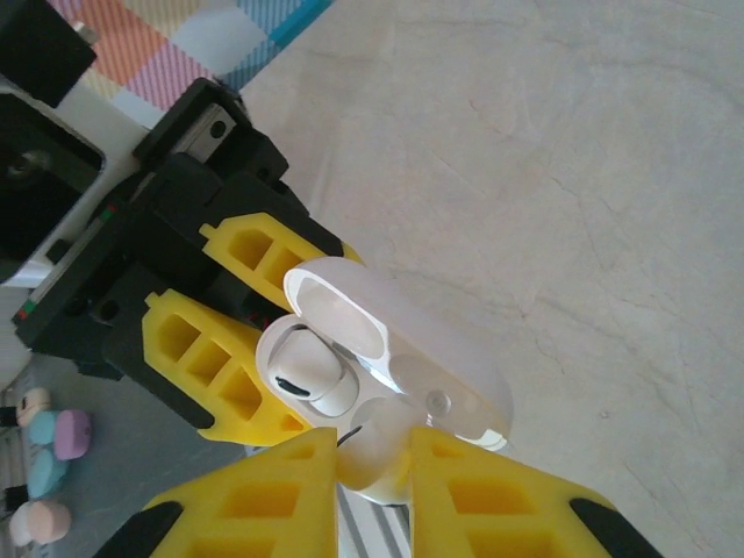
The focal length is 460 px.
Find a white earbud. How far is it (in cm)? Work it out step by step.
Pixel: (306, 369)
Edges: (279, 348), (353, 404)
Span in the image = sqrt((353 - 279)^2 + (404 - 348)^2) = 93 px
Physical span ≈ 2.2 cm
Depth = focal length * physical span / span in the image = 460 * 2.2 / 93 = 10.9 cm
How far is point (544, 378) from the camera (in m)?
0.342
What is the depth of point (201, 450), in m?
0.488
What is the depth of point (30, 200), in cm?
9.6
